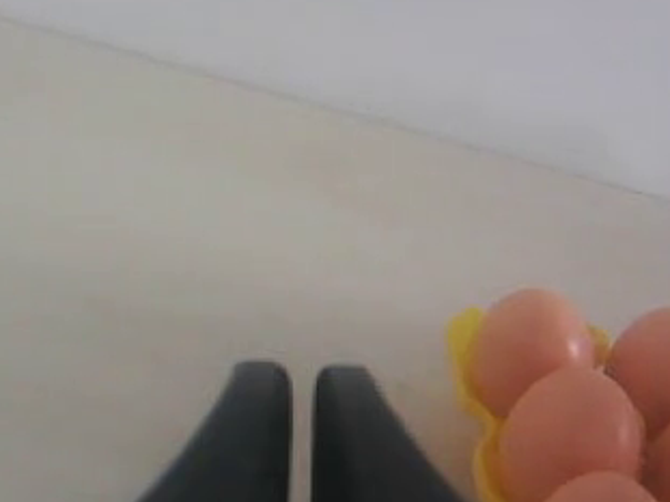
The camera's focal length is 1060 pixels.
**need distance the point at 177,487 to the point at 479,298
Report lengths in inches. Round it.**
About 17 in, straight-line.

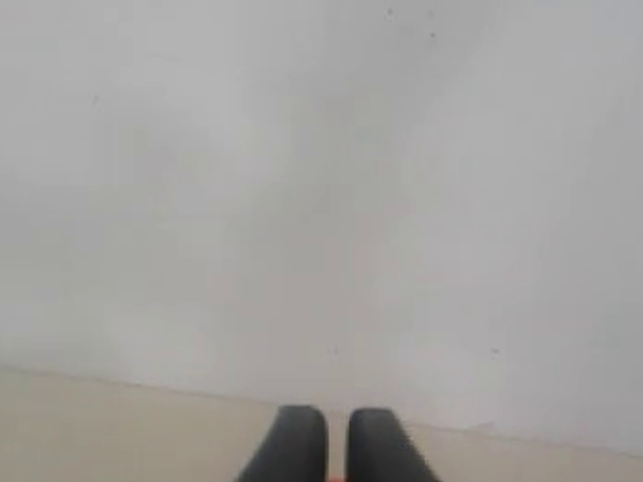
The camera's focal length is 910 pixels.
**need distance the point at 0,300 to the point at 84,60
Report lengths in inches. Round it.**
About 6 in, straight-line.

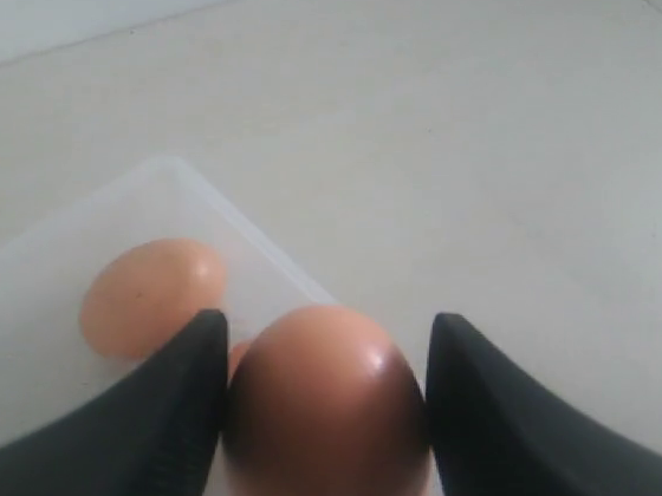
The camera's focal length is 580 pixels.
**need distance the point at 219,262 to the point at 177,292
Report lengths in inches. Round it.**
About 1 in, straight-line.

